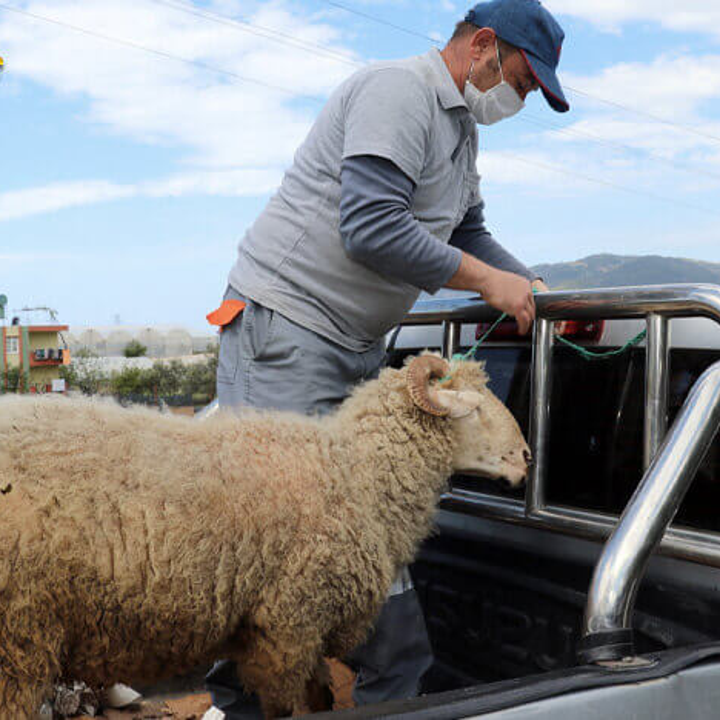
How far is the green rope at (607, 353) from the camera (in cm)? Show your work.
Opposite edges: (556, 341), (646, 335)
Actual size ≈ 30.0 cm
Apparent size = √((646 - 556)² + (341 - 335)²) = 90 px
Focal length ≈ 790 px
Depth = focal length × actual size / apparent size = 790 × 30.0 / 90 = 263.3 cm
